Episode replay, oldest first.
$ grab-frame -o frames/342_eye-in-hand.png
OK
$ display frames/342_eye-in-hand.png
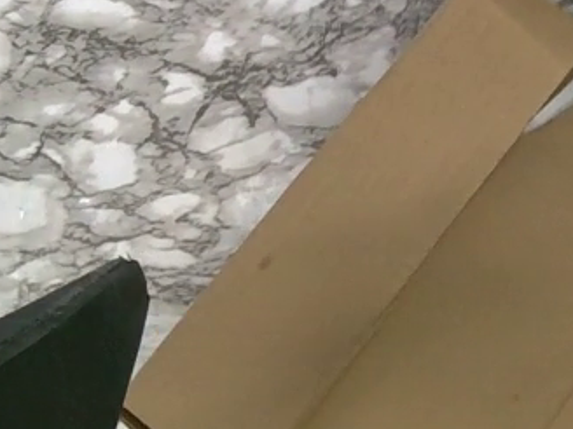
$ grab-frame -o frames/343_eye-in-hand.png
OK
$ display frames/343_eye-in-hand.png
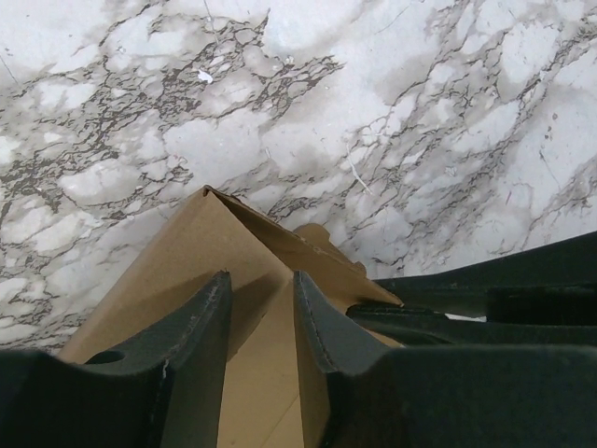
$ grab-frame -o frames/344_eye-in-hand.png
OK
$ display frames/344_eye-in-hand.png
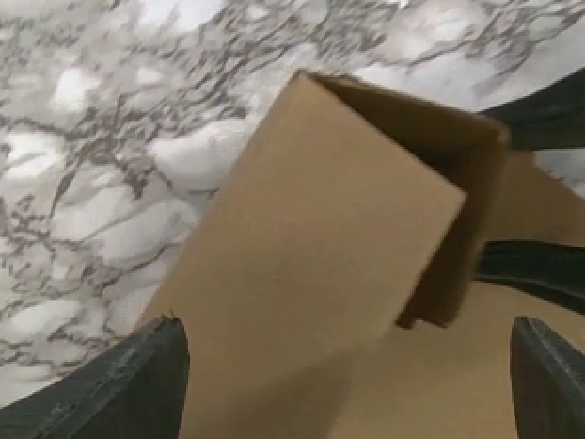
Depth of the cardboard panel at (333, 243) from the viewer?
By my estimate, the cardboard panel at (333, 243) is 180 millimeters from the camera.
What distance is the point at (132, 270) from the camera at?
The point at (132, 270) lies at roughly 270 millimeters from the camera.
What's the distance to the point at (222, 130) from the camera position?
From where the picture was taken, the point at (222, 130) is about 274 millimeters away.
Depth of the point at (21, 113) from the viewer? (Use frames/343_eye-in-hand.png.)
By my estimate, the point at (21, 113) is 197 millimeters from the camera.
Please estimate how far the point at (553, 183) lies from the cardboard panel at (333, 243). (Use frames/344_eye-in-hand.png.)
The cardboard panel at (333, 243) lies at a distance from the point at (553, 183) of about 144 millimeters.
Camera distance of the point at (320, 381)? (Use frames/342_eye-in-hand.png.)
The distance from the camera to the point at (320, 381) is 238 millimeters.
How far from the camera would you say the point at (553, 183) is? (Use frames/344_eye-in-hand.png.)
The z-distance from the camera to the point at (553, 183) is 293 millimeters.
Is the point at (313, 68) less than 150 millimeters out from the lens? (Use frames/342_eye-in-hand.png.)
No.
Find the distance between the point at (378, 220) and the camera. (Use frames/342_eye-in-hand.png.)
The image puts the point at (378, 220) at a depth of 238 millimeters.
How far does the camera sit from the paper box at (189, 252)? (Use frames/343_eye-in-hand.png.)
From where the picture was taken, the paper box at (189, 252) is about 145 millimeters away.
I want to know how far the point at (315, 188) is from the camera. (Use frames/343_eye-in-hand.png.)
Relative to the camera, the point at (315, 188) sits at a depth of 267 millimeters.
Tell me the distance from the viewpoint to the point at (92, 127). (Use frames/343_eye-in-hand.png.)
The distance between the lens and the point at (92, 127) is 210 millimeters.
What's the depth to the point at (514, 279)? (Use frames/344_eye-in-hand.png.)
The point at (514, 279) has a depth from the camera of 218 millimeters.
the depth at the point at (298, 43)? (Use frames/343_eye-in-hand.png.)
The image puts the point at (298, 43) at a depth of 253 millimeters.
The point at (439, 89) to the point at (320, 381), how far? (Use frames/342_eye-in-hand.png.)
A string stretched from the point at (439, 89) to the point at (320, 381) would measure 99 millimeters.
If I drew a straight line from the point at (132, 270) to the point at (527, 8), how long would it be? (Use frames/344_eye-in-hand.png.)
The estimated distance from the point at (527, 8) to the point at (132, 270) is 168 millimeters.
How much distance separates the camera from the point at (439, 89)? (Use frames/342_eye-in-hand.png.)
Measured from the camera, the point at (439, 89) is 238 millimeters away.
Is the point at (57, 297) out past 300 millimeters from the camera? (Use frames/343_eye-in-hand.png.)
No.
